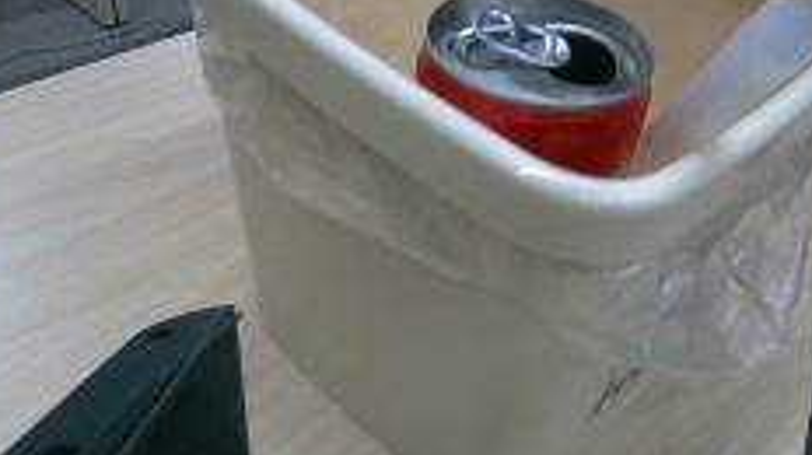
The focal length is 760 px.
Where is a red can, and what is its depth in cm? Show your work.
Pixel: (540, 75)
Edges: (435, 13), (645, 118)
Span in pixels = sqrt((645 - 435)^2 + (118 - 13)^2) = 235 px
Physical span ≈ 5.6 cm
Depth = focal length * physical span / span in pixels = 760 * 5.6 / 235 = 18.1 cm
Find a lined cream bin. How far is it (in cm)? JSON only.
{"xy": [428, 334], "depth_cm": 21.1}
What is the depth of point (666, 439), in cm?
29.5
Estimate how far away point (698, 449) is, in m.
0.294
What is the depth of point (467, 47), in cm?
17.6
